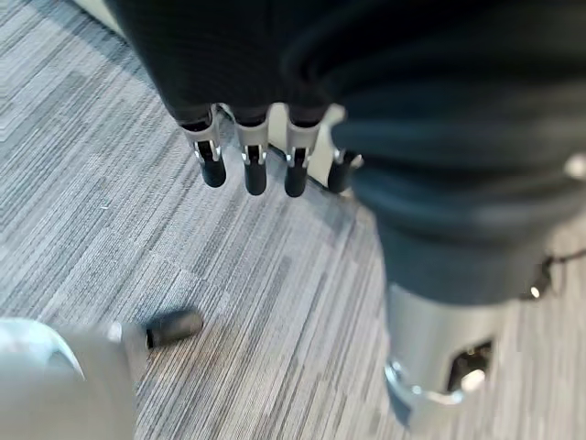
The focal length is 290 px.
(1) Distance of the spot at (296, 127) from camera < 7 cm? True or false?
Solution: false
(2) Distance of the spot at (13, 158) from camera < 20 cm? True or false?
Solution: false
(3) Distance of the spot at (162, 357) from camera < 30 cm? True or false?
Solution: false
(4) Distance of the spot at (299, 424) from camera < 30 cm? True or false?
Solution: false
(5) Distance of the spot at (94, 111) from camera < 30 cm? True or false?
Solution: false
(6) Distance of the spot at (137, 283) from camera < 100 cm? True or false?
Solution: true
